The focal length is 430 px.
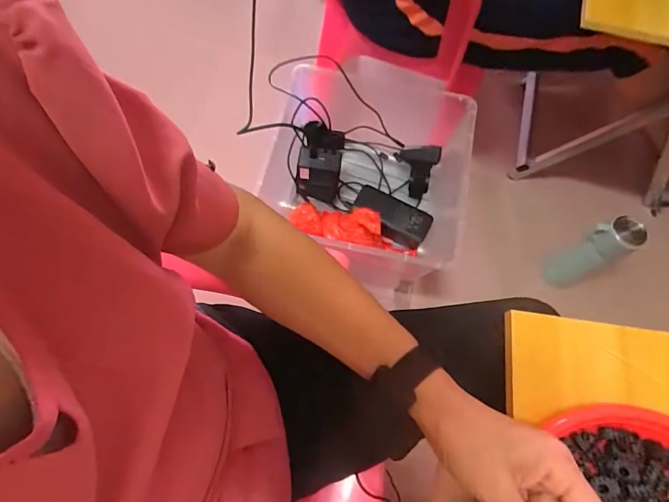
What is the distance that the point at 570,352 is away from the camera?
40.8 centimetres

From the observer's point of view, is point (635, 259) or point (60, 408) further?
point (635, 259)

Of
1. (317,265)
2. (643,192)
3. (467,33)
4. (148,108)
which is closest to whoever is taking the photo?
(148,108)

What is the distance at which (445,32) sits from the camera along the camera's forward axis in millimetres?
690

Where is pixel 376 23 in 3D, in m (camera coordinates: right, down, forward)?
(0.073, -0.396, 0.740)

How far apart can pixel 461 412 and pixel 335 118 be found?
0.593 metres

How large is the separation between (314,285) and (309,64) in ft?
1.588

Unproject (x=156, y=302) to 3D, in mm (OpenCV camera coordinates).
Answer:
(-107, 31, 255)

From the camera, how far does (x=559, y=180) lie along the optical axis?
1120mm

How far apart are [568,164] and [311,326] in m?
0.916

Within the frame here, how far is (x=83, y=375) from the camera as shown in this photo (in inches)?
9.17

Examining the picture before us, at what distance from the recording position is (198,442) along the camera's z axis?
1.024 feet

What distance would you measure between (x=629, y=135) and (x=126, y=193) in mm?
980

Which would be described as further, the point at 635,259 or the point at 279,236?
the point at 635,259

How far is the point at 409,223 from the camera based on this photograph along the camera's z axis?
707 millimetres

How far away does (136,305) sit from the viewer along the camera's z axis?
0.810 feet

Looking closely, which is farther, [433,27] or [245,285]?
[433,27]

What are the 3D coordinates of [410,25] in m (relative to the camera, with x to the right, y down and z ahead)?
(0.124, -0.368, 0.694)

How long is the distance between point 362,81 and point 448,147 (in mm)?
201

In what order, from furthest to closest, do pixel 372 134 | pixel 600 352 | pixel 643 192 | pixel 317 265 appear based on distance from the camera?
pixel 643 192
pixel 372 134
pixel 600 352
pixel 317 265

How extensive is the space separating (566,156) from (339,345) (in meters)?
0.865

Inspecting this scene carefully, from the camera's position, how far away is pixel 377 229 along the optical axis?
64.5 cm

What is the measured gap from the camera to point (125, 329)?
0.804ft
